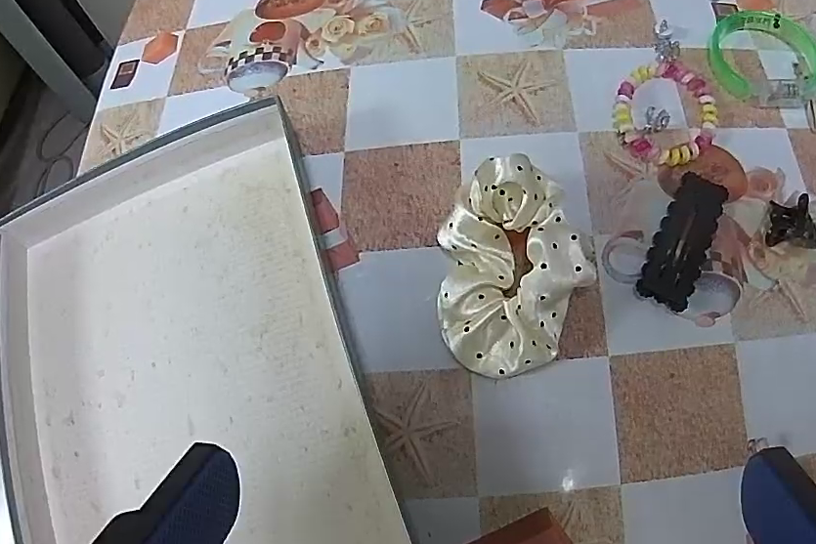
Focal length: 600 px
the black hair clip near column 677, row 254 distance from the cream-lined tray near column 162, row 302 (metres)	0.275
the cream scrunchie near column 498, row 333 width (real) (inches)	2.7
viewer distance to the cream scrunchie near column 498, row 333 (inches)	11.0
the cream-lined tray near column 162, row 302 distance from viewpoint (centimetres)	29.6
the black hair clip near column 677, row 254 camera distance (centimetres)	29.4
